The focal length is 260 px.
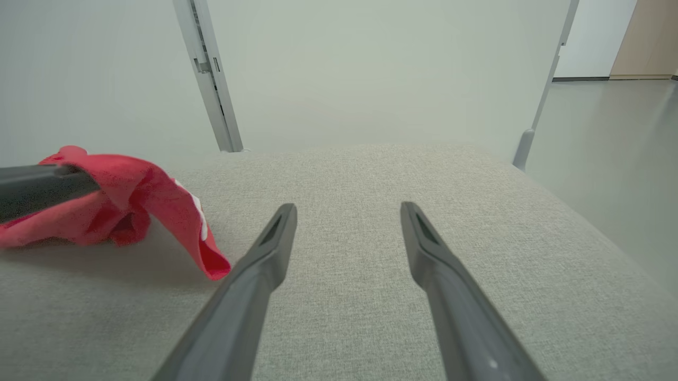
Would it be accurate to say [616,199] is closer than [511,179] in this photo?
No

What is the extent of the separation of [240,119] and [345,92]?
0.317 m

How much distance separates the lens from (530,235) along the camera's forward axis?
26.7 centimetres

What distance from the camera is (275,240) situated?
0.085 m

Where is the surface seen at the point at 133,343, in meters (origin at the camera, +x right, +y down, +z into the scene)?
(-0.152, 0.115, 0.186)

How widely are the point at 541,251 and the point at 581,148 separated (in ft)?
6.841

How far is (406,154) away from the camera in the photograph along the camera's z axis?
43.8 centimetres

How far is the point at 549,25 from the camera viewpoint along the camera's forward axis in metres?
0.709

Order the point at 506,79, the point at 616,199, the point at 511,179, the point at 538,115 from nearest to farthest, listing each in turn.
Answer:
the point at 511,179 < the point at 506,79 < the point at 538,115 < the point at 616,199

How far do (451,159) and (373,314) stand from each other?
1.006 feet

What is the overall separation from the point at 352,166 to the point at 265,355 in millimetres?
275

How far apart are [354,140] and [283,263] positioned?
0.770m

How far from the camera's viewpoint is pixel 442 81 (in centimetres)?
76.4

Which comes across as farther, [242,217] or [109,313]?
[242,217]

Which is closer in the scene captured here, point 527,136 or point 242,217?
point 242,217

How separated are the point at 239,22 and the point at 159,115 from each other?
0.351m

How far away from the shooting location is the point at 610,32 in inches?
100.99

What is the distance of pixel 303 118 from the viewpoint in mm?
780

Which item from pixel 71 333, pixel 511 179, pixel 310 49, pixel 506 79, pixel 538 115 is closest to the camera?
pixel 71 333

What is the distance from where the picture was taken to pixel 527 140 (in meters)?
0.879

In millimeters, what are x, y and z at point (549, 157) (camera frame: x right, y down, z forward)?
(1352, -205, 1632)

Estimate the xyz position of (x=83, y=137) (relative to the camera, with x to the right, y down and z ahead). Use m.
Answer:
(-0.756, -0.155, 0.743)

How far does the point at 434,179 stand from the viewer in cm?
35.9
